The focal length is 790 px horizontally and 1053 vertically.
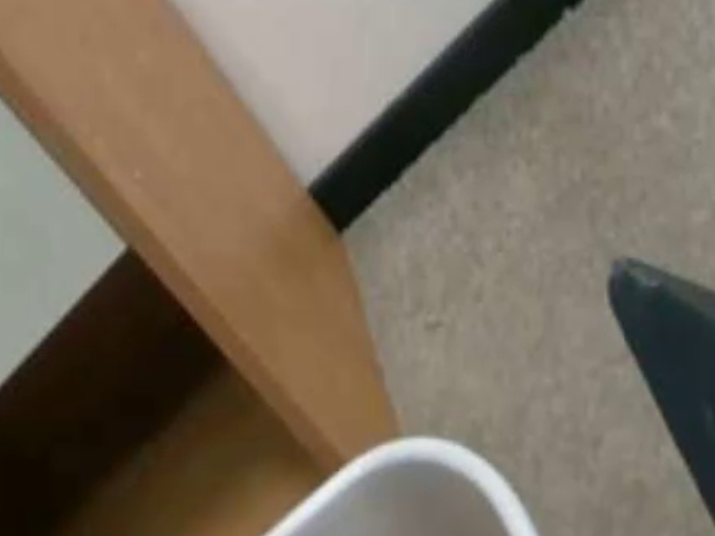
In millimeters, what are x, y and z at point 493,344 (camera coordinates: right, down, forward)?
(101, 43, 626)

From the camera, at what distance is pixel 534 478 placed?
0.554 metres

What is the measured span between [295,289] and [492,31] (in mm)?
303

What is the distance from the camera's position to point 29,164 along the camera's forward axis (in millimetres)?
374

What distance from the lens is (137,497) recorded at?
66.6cm

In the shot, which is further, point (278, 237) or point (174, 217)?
point (278, 237)

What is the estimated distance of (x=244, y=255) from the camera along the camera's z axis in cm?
51.9

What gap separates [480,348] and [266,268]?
184 mm

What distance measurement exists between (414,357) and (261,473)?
6.02 inches

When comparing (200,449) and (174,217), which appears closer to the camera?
(174,217)

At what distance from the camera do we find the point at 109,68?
46.1 cm

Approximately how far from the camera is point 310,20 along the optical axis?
28.33 inches

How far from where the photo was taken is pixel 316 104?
2.491ft

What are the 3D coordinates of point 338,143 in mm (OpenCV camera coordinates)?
(-21, -93, 787)

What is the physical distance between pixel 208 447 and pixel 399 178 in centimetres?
29.0

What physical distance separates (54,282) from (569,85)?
1.568 feet

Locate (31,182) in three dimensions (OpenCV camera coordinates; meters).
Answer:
(-0.163, -0.032, 0.378)

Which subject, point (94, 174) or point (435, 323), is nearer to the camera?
point (94, 174)

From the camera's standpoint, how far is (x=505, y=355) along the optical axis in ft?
2.017

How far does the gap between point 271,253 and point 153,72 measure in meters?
0.129

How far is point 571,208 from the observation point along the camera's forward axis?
0.645 metres
